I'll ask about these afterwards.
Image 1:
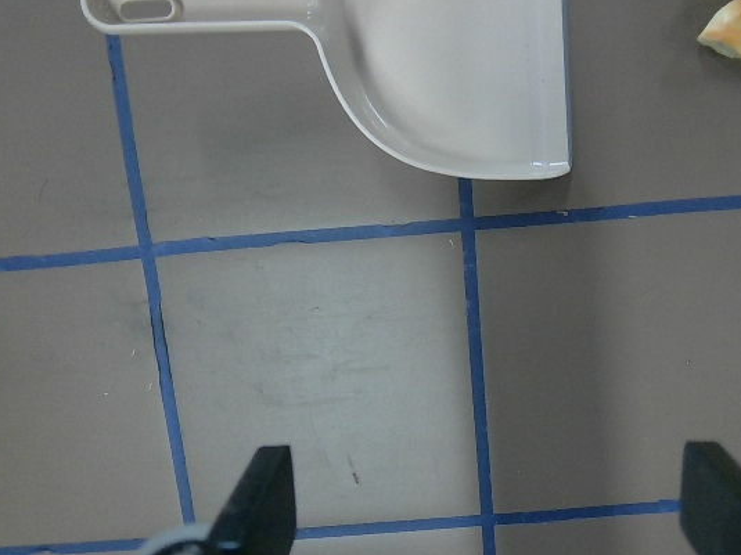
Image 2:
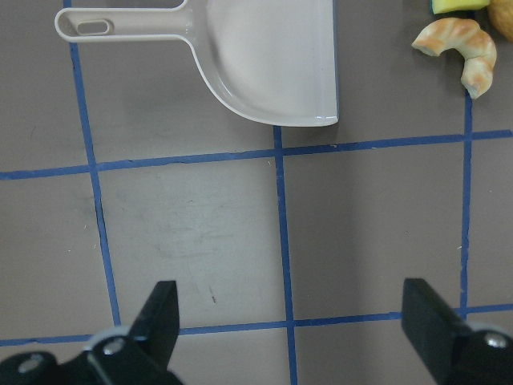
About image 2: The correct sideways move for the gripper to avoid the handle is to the right.
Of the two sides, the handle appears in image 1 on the left.
